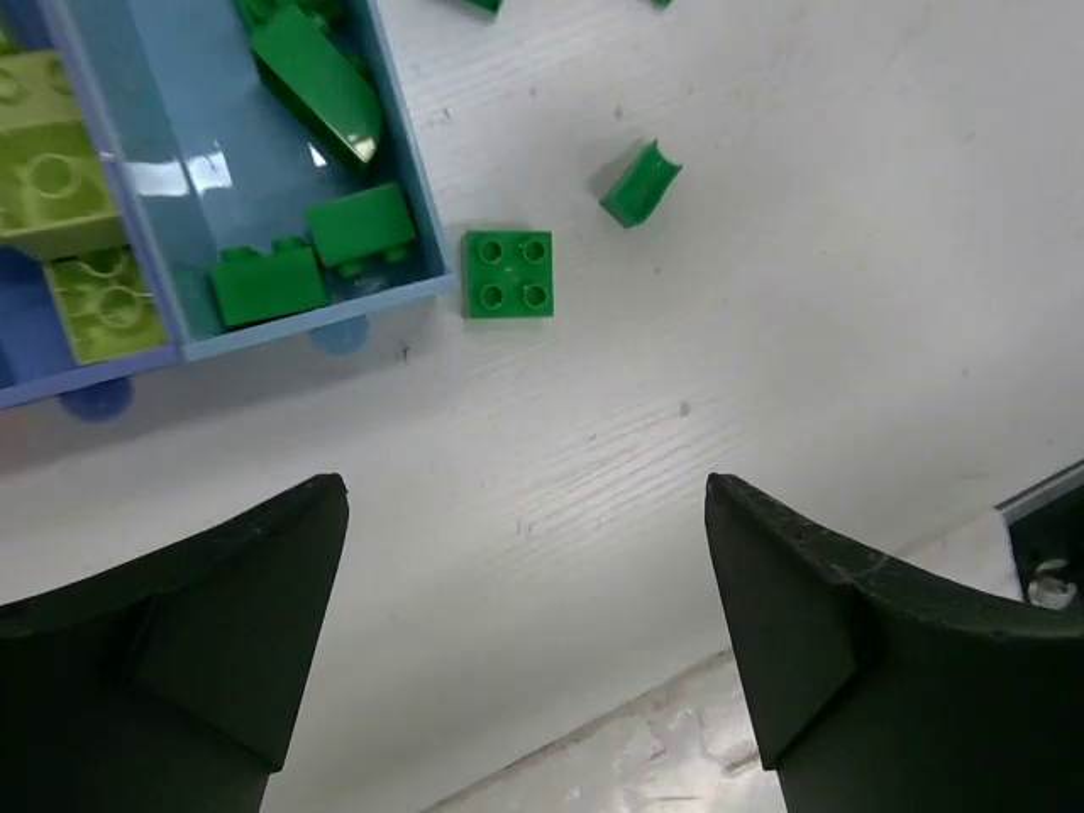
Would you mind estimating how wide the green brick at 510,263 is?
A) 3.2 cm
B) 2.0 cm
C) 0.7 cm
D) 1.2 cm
A)
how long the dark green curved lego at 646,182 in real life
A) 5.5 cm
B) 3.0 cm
B)
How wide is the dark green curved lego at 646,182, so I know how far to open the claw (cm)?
1.7 cm
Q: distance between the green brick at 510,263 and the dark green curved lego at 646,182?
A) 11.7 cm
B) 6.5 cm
B)
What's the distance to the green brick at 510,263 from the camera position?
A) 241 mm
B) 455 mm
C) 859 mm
A)
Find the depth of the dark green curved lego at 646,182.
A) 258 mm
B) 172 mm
A)
